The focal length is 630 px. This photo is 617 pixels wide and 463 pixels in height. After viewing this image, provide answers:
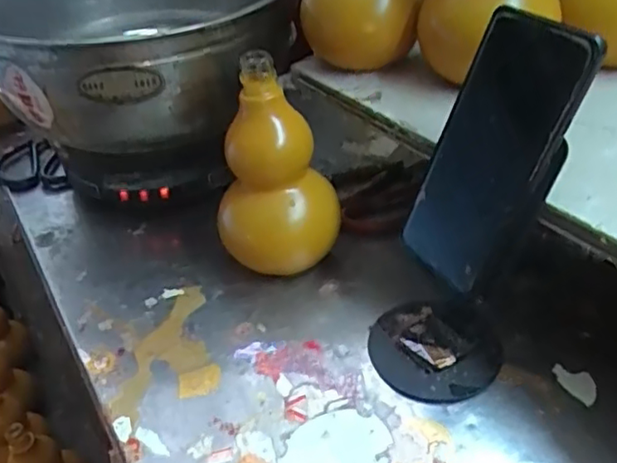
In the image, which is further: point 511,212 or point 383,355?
point 383,355

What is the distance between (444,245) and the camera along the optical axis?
0.414m

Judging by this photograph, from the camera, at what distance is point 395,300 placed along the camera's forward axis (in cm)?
48.5

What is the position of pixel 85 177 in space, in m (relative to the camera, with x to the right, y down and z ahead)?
(-0.226, -0.055, 0.635)

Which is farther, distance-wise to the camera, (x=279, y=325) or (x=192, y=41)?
(x=192, y=41)

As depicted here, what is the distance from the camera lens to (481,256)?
1.266 feet

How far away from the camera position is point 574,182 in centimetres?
37.4

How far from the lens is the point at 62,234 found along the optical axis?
0.596m

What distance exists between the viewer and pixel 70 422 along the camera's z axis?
1.027 metres

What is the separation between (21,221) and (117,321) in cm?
18.2

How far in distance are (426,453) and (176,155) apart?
13.59 inches

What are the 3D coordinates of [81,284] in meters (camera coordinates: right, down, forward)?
(-0.194, 0.045, 0.538)

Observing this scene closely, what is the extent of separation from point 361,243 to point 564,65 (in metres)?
0.264

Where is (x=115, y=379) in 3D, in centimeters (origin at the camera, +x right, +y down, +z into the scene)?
(-13.8, 10.6, 44.8)

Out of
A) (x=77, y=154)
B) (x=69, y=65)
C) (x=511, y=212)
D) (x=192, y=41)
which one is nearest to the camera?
(x=511, y=212)

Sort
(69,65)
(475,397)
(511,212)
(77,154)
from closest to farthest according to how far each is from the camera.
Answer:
(511,212) < (475,397) < (69,65) < (77,154)

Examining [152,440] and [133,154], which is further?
[133,154]

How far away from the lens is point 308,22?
1.839 ft

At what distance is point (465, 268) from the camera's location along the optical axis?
15.71 inches

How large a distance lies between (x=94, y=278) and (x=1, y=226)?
4.057ft

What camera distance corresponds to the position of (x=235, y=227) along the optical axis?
50.2 centimetres

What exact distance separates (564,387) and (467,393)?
0.064 meters

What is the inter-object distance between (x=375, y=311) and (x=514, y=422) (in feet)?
0.420
